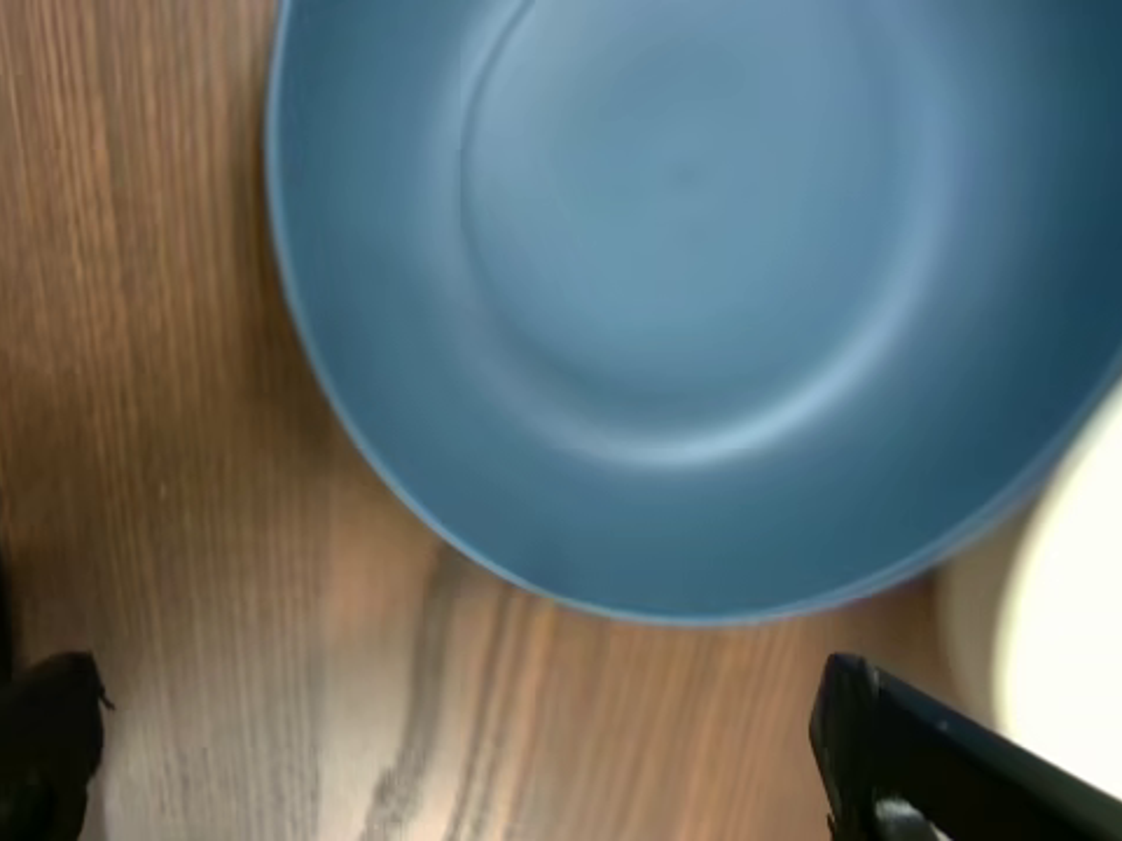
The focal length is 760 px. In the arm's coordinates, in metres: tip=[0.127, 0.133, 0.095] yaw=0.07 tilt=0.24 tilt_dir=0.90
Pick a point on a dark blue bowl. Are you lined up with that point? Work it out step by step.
Dark blue bowl: pixel (737, 255)
Where the gripper would land: (406, 500)
Gap right in the image ≈ 0.093 m
Gap up in the image ≈ 0.046 m
Image right, in the arm's axes = (cos(yaw), sin(yaw)) = (cos(0.07), sin(0.07)) = (0.998, 0.070)
Image up, in the arm's axes = (-sin(yaw), cos(yaw)) = (-0.070, 0.998)
Move = gap right × image right + gap up × image up = 0.093 × (0.998, 0.070) + 0.046 × (-0.070, 0.998) = (0.090, 0.052) m
Goal = tip + move = (0.127, 0.133) + (0.090, 0.052) = (0.217, 0.185) m
Distance to move = √(0.090² + 0.052²) = 0.104 m
Lined up (within 0.02 m)? 0.104 ≥ 0.02, so no
